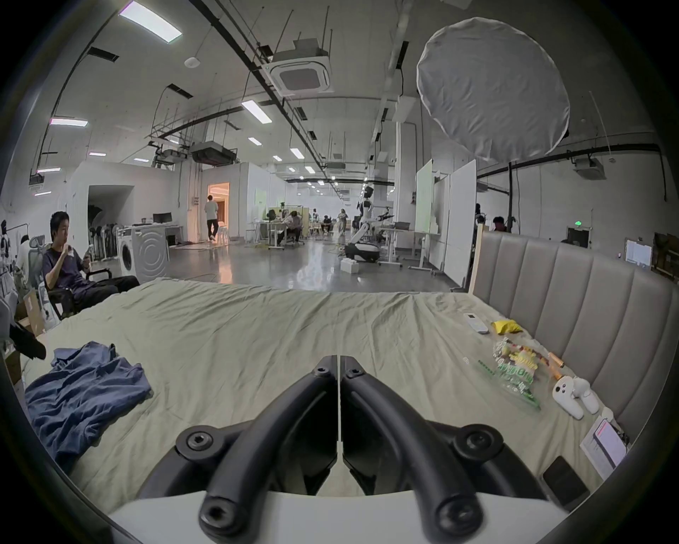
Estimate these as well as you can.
whether the spot at (181, 188) is farther from the viewer than the spot at (481, 128)
=> yes
whether the spot at (230, 373) is farther from the viewer than the spot at (335, 107)
=> no
whether the spot at (220, 267) is farther from the viewer than the spot at (383, 118)
=> no
From the camera, how far is the spot at (256, 173)? A rough figure will do. Tell me briefly.
=> Close to 6.2 m.
How much is the distance from the spot at (481, 128) to the spot at (230, 373)? A rough figure will do. Tell me briefly.
=> 1.4 m or so.
